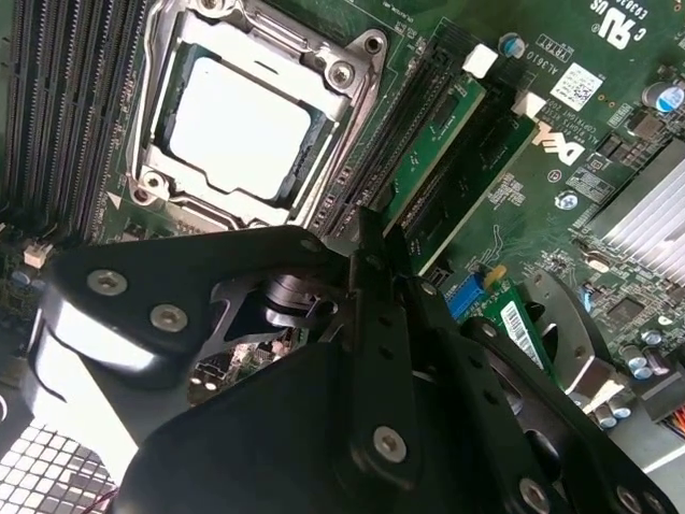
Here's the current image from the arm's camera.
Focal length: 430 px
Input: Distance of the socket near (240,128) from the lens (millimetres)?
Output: 151 millimeters
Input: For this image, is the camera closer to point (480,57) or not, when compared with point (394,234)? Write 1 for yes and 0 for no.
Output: 1
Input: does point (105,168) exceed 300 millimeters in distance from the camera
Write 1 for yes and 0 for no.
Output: 0
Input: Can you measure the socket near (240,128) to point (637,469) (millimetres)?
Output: 147 millimeters
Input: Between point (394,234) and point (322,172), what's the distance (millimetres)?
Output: 37 millimeters
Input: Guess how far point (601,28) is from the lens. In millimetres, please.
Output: 133 millimeters
